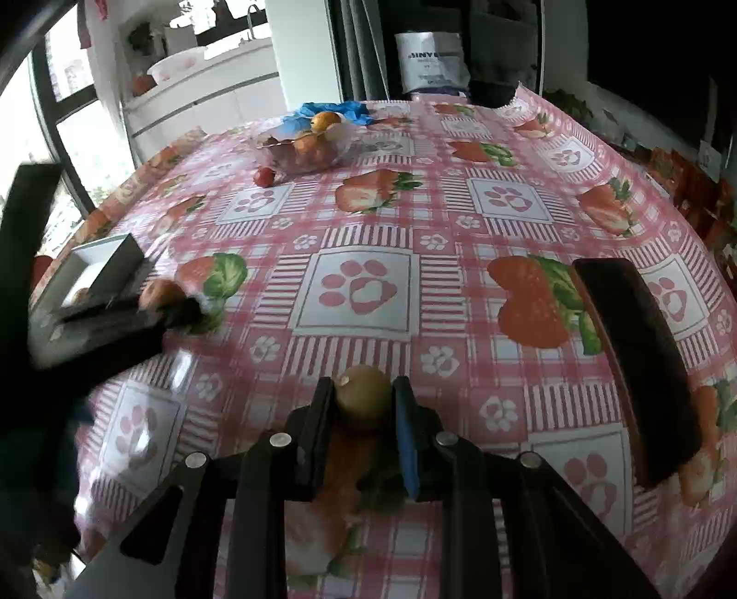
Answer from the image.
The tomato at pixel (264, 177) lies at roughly 0.274 m from the camera.
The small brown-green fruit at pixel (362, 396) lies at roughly 0.102 m from the camera.
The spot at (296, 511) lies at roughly 0.101 m from the camera.
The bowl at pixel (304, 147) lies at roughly 0.261 m from the camera.
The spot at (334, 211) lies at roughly 0.231 m from the camera.
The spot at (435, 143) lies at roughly 0.316 m from the camera.
